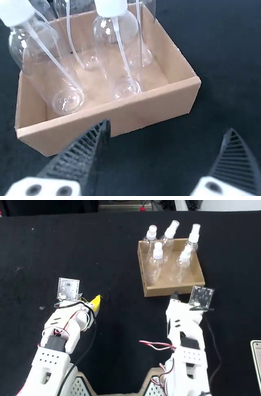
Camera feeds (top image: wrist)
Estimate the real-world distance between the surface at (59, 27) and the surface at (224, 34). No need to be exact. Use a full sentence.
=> The distance separating the surface at (59, 27) and the surface at (224, 34) is roughly 21cm.
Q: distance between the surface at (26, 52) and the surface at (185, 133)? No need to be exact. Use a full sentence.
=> The vector from the surface at (26, 52) to the surface at (185, 133) has a length of 15cm.
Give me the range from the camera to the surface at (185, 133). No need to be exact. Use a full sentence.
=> The photo places the surface at (185, 133) at a depth of 18cm.
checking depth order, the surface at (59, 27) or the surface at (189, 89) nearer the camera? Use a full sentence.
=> In the depth comparison of the surface at (59, 27) and the surface at (189, 89), the closer one is the surface at (189, 89).
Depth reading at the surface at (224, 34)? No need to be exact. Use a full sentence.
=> The photo places the surface at (224, 34) at a depth of 24cm.
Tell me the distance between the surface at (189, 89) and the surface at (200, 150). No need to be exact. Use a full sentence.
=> From the surface at (189, 89) to the surface at (200, 150) it is 6cm.
